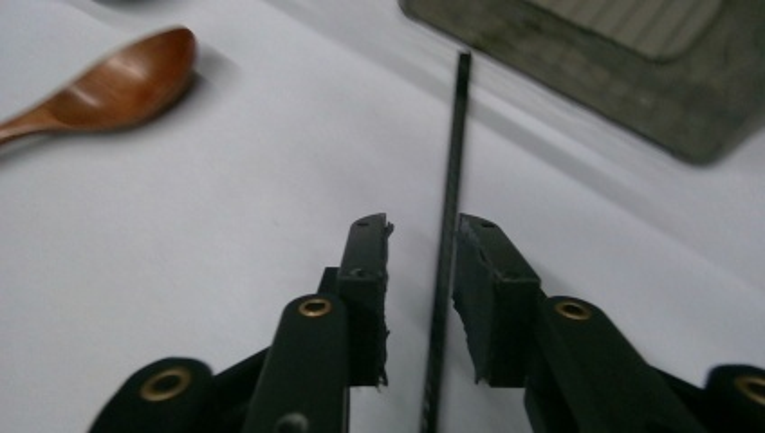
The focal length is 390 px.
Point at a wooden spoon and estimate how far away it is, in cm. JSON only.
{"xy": [136, 80], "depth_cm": 15.9}
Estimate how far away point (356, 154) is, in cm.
15.5
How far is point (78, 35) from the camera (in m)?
0.195
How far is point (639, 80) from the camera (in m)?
0.134
